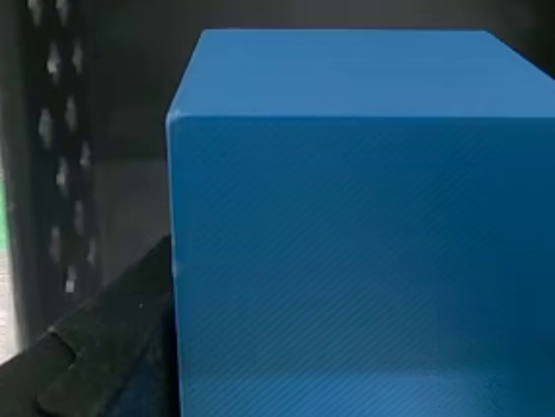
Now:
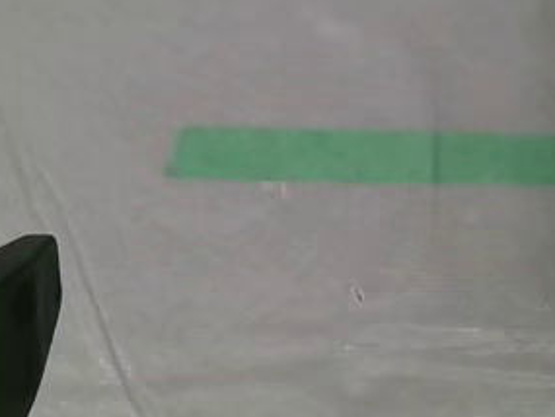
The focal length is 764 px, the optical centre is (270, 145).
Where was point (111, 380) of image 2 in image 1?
out of view
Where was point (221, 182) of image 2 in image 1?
out of view
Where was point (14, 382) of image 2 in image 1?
on the gripper
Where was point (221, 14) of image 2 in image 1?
out of view
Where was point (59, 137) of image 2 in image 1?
out of view
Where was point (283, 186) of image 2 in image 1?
out of view
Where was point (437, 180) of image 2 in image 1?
out of view
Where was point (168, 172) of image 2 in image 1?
out of view
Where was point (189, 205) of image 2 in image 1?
out of view
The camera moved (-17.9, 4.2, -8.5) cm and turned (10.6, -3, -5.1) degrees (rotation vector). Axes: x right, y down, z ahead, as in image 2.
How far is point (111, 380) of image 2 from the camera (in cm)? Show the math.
Match in image 1: out of view, so can't triangulate
Depth by eye ≈ 27.2 cm
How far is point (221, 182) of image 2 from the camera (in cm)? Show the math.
Match in image 1: out of view, so can't triangulate
Depth by eye ≈ 27.3 cm
